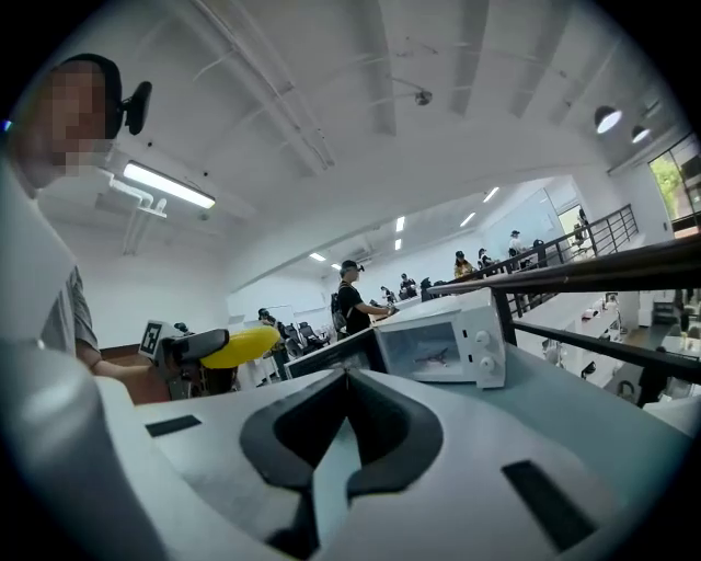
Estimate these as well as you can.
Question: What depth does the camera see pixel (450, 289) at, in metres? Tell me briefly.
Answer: The range from the camera to pixel (450, 289) is 1.22 m.

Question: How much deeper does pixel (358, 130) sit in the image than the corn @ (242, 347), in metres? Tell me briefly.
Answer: How much farther pixel (358, 130) is than the corn @ (242, 347) from the camera: 1.80 m.

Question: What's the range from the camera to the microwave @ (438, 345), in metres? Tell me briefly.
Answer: In camera coordinates, the microwave @ (438, 345) has a depth of 0.68 m.

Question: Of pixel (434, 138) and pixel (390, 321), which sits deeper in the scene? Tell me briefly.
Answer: Looking at pixel (434, 138) and pixel (390, 321), the one further back is pixel (434, 138).

